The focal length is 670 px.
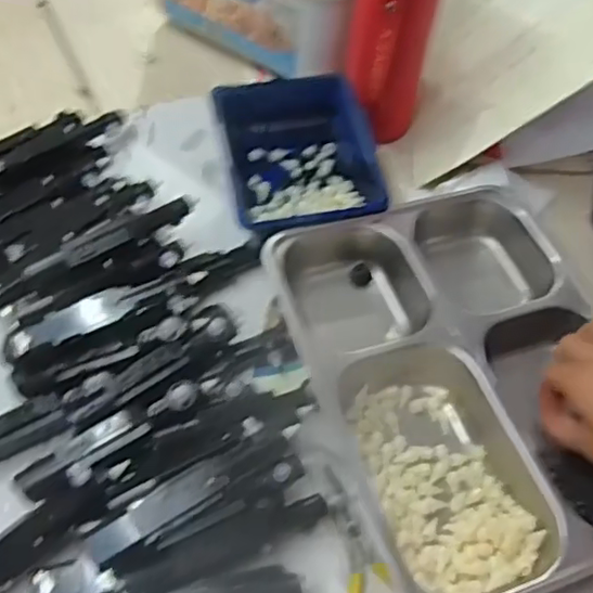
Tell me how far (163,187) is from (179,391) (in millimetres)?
210

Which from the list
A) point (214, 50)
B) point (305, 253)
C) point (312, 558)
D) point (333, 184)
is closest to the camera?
point (312, 558)

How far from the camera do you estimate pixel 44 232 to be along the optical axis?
49.7cm

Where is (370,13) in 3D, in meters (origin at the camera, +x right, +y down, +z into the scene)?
(0.057, -0.221, 0.508)

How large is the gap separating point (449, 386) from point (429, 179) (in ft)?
0.636

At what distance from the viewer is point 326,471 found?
43.1cm

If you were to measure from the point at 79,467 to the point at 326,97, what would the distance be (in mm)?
353

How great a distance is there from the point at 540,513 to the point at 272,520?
159 millimetres

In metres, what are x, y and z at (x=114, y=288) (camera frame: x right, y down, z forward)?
(-0.121, -0.006, 0.443)

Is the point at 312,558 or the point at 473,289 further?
the point at 473,289

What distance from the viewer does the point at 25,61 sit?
0.672 m

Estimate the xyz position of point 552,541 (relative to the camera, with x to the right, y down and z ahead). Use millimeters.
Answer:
(146, 139, 387)

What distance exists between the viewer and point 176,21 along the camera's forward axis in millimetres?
661

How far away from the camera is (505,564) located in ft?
1.278

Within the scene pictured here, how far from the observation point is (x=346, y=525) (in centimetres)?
41.0

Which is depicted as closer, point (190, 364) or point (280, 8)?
point (190, 364)

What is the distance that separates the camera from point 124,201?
1.672 feet

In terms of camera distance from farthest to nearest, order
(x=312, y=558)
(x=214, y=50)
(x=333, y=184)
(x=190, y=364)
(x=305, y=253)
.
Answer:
(x=214, y=50)
(x=333, y=184)
(x=305, y=253)
(x=190, y=364)
(x=312, y=558)

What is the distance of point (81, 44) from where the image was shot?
70.2 centimetres

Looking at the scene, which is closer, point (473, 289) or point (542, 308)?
point (542, 308)

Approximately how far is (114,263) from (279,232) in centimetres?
12.2

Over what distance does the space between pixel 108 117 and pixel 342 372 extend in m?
0.312

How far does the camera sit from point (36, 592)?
0.379m
